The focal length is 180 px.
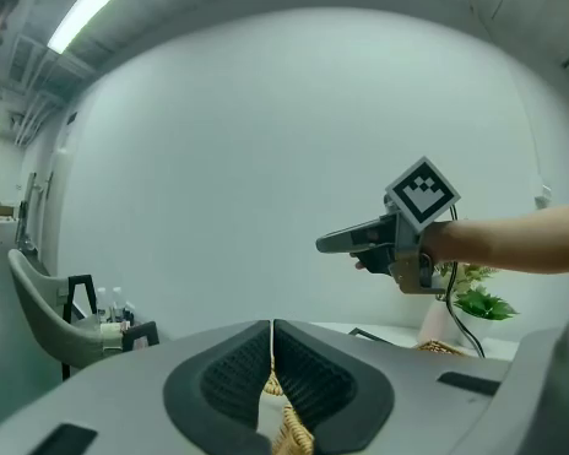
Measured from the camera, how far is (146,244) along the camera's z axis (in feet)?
2.46

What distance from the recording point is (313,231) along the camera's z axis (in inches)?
23.71

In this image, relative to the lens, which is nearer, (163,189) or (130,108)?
(163,189)

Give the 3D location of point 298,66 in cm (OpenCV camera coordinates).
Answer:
(7.0, -68.9, 65.7)

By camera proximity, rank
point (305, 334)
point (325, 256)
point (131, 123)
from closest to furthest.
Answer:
point (305, 334) < point (325, 256) < point (131, 123)

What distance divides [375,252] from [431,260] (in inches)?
3.00

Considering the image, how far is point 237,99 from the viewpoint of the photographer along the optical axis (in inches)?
27.70

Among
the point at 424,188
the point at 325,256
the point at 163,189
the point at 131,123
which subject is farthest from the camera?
the point at 131,123

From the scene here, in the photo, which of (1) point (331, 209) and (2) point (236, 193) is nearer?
(1) point (331, 209)

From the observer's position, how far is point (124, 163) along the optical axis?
0.84m

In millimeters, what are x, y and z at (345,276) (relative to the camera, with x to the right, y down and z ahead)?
(195, 156, 571)

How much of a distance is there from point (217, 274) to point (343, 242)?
543 millimetres

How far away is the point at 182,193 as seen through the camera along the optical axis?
723 mm

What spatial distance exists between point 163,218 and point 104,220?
1.844ft

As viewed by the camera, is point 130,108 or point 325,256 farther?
point 130,108

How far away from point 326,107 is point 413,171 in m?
0.58

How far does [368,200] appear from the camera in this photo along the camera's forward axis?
573 mm

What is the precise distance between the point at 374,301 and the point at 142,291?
1.00 meters

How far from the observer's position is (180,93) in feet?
2.58

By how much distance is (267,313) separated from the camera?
609mm

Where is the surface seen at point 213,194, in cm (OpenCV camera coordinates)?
(-27.3, -13.1, 68.8)

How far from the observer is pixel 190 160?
28.63 inches

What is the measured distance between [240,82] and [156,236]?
80.3 centimetres
